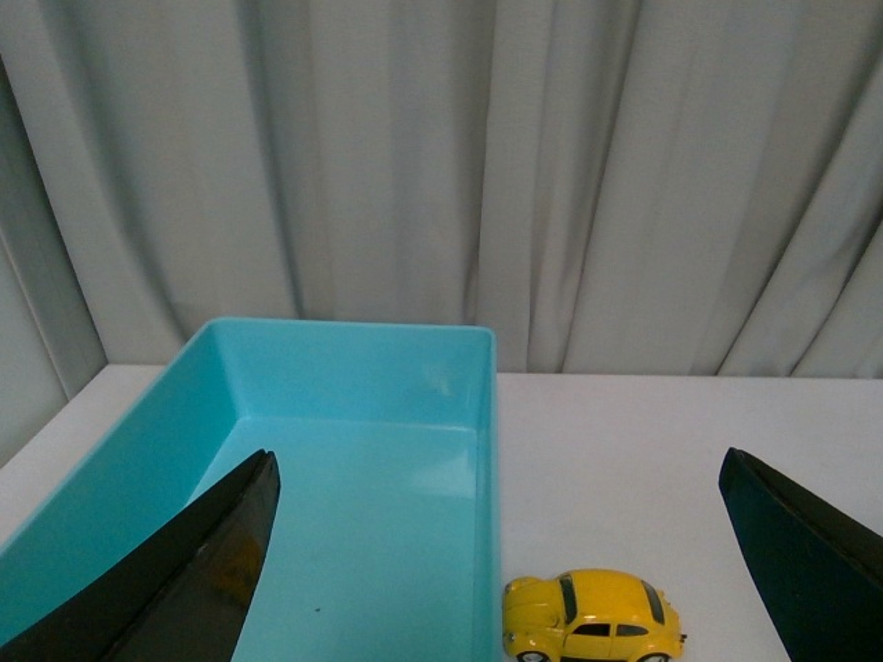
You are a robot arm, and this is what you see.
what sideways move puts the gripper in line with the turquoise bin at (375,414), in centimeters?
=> left 7
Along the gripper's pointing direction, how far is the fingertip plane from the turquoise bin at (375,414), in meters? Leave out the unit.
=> 0.31
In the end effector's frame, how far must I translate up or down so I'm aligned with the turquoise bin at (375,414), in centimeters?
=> down 23
